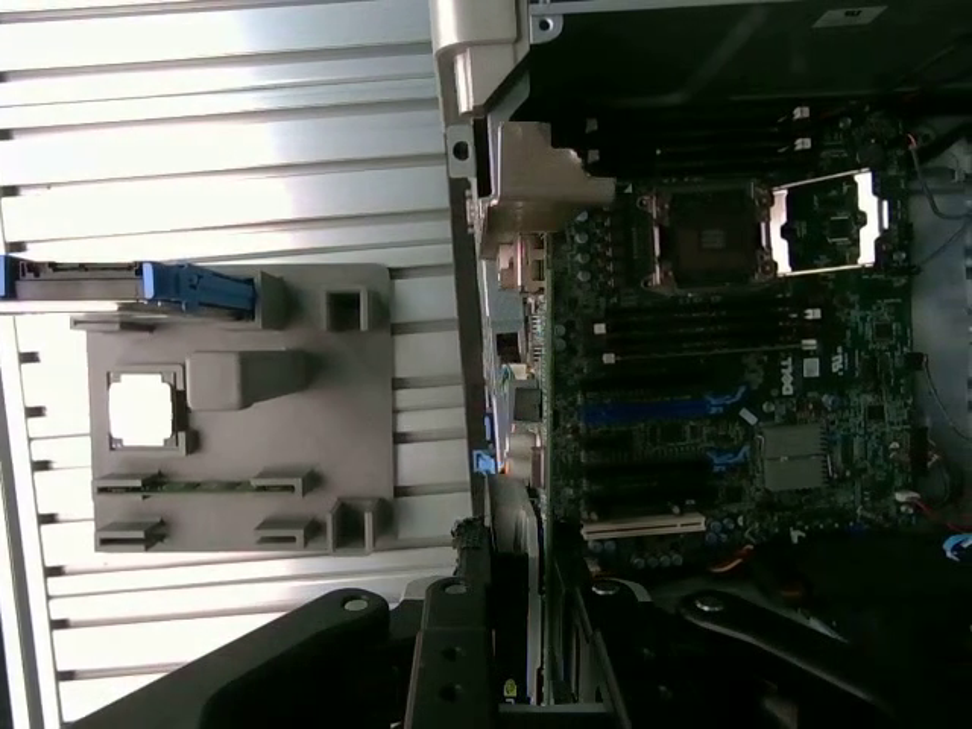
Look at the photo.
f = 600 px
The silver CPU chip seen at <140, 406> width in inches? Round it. 2
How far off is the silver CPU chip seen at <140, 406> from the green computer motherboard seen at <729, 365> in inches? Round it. 16
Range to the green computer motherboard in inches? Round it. 17
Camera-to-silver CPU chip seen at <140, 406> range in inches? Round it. 16
